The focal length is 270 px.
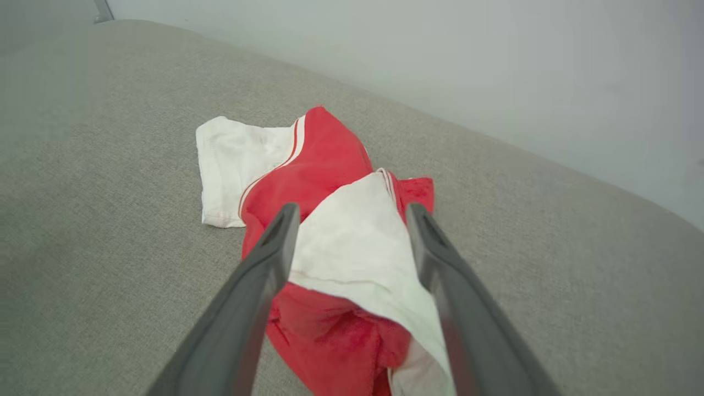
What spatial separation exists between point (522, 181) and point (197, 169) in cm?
36.3

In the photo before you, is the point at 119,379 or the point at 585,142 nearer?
the point at 119,379

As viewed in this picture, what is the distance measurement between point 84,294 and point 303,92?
0.318 meters

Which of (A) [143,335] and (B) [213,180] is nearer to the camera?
(A) [143,335]

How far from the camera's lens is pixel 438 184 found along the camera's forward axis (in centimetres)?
28.9

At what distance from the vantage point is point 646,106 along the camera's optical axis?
0.388 meters

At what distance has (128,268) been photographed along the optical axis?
205 millimetres

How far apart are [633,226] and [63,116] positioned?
0.682 m

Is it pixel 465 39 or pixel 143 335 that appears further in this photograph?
pixel 465 39

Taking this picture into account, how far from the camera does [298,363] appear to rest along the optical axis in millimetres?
166

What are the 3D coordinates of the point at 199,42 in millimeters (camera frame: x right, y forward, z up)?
(-259, 452, 264)

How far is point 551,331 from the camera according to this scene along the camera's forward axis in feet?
0.683

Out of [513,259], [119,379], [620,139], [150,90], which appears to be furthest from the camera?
[620,139]

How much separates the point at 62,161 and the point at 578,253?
0.527 meters

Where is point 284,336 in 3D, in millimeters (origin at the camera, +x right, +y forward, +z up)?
(-43, 171, -91)

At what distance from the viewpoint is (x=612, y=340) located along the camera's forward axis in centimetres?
21.0

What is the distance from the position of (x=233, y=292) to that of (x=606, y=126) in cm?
60.4

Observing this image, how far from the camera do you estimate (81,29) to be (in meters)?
0.444

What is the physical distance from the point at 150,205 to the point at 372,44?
0.459 metres

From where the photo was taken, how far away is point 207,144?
0.271 meters

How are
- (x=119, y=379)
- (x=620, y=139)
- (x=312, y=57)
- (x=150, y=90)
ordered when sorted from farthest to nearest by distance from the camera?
(x=312, y=57)
(x=620, y=139)
(x=150, y=90)
(x=119, y=379)

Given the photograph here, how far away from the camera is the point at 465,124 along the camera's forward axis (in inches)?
20.89

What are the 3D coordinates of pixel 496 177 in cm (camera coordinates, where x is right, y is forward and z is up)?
(17.4, 31.4, 2.1)
